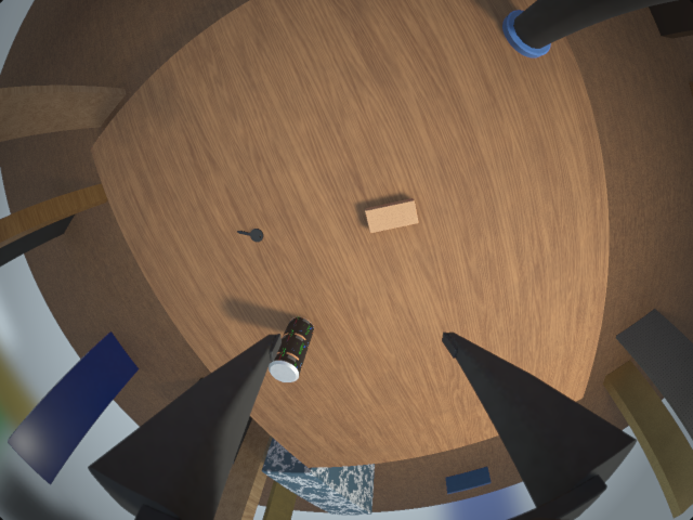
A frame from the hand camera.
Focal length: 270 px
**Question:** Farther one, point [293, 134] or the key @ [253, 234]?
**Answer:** The key @ [253, 234].

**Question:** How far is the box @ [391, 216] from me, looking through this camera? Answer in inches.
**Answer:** 15.8 inches.

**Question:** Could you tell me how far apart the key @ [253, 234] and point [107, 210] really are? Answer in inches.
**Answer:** 68.3 inches.

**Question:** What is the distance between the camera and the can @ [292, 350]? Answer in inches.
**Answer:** 16.8 inches.

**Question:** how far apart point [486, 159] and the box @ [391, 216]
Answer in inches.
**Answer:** 7.3 inches.

